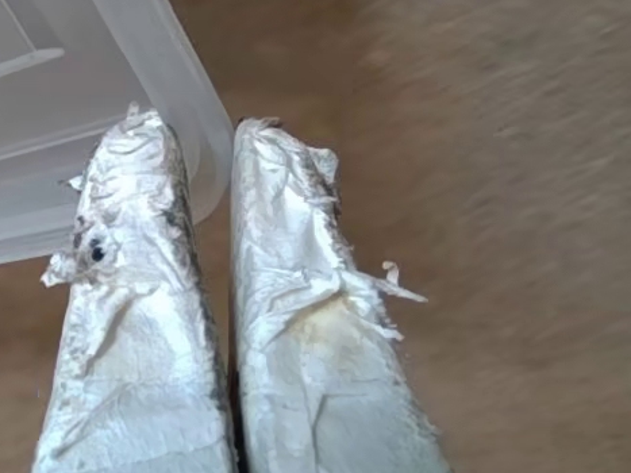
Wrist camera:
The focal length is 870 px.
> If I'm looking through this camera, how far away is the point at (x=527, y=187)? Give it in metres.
It's roughly 0.337 metres from the lens.
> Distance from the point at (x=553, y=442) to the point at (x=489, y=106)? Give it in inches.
Close to 10.7 inches.
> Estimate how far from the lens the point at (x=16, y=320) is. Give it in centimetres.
I'd say 41.4 centimetres.
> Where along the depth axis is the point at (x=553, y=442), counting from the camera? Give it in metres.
Roughly 0.516 metres.
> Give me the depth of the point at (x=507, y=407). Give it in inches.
About 19.1 inches from the camera.
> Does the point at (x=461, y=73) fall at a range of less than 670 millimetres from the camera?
Yes
